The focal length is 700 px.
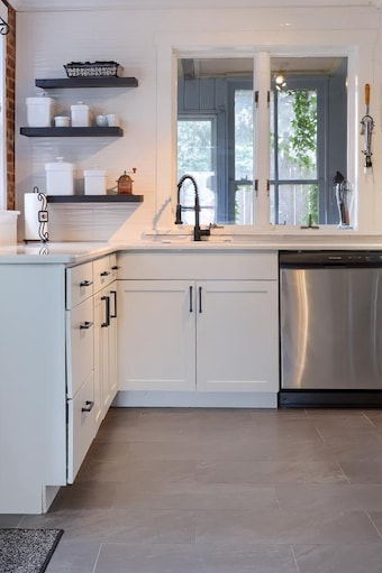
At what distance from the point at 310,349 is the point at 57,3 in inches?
112

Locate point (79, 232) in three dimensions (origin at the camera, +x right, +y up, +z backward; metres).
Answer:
(-0.78, 0.38, -4.83)

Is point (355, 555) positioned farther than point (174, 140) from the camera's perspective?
No

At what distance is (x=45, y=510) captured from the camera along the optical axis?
8.81 ft

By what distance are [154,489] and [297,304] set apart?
1644mm

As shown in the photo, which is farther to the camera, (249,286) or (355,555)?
(249,286)

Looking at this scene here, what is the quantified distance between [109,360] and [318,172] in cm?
214

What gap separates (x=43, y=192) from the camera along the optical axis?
186 inches

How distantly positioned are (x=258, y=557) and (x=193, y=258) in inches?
83.0

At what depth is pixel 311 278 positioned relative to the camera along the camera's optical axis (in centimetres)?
418

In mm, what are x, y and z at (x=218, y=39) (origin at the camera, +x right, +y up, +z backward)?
(191, 1709, -4717)

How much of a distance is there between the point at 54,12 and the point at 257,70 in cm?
147

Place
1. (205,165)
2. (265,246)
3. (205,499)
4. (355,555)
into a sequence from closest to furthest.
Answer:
(355,555) < (205,499) < (265,246) < (205,165)

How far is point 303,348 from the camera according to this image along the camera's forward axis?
4.22 m

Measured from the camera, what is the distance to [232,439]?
12.0ft

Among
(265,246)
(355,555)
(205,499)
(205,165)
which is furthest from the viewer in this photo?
(205,165)

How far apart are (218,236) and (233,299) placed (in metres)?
0.78

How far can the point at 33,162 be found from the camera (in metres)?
4.77

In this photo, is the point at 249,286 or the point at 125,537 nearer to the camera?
the point at 125,537

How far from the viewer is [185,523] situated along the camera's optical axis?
8.58 ft

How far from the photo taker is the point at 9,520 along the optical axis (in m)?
2.62

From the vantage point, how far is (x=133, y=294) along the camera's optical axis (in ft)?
13.6

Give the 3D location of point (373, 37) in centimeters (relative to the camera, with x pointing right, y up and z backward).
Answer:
(125, 171, -471)
